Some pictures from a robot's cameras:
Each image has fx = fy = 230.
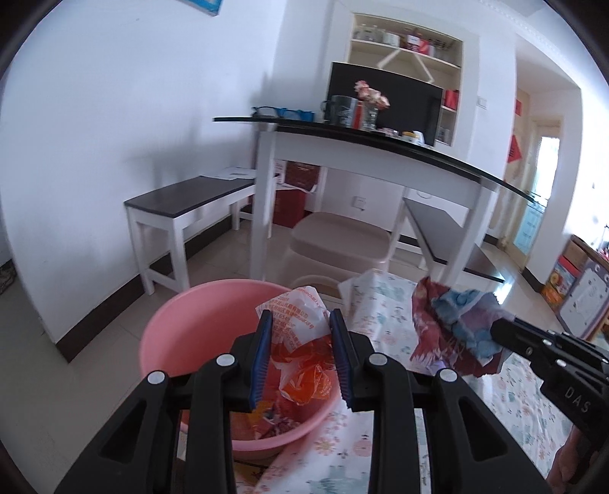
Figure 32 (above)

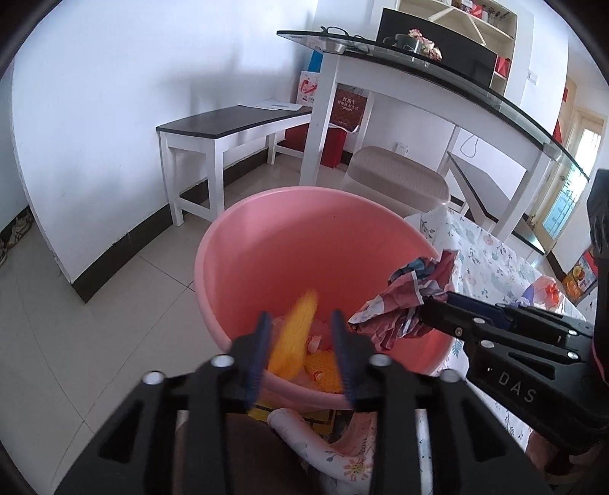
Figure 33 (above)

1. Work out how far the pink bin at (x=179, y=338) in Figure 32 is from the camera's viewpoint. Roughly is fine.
26cm.
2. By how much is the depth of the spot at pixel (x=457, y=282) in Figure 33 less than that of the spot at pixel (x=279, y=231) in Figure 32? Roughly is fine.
148cm.
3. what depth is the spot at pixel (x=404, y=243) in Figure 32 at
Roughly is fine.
177cm.
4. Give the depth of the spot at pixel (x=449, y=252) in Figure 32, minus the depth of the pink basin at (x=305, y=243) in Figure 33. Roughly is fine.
43cm.
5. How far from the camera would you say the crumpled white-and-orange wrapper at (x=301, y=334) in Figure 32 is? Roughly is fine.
11cm.
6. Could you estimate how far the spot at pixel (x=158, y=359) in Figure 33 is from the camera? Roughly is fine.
53cm.
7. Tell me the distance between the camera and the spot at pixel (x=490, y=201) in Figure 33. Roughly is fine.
63cm.
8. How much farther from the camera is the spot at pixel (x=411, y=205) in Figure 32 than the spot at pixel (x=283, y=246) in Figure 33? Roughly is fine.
97cm.
